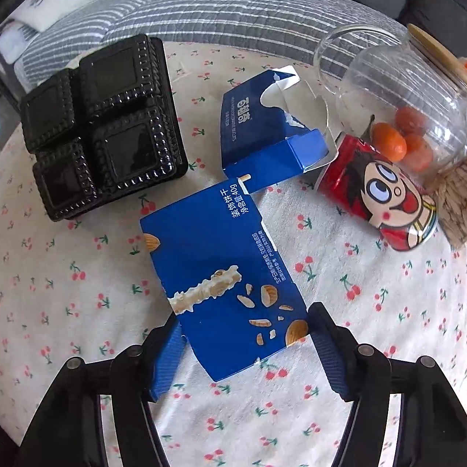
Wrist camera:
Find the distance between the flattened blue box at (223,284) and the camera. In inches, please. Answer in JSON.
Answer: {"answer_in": 3.9}
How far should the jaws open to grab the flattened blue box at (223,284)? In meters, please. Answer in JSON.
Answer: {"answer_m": 0.055}
